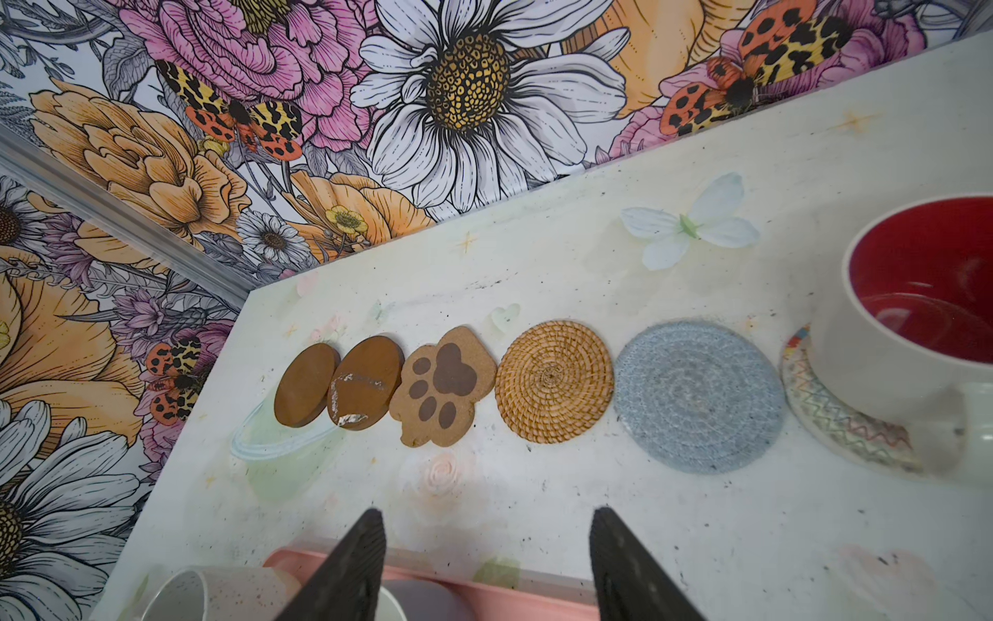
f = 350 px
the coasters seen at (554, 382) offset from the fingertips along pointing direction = 0.189 m
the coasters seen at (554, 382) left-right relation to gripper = right
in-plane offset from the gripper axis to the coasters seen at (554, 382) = 0.062 m to the right, 0.088 m down
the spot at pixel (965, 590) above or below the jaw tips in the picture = below
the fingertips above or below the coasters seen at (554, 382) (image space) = below
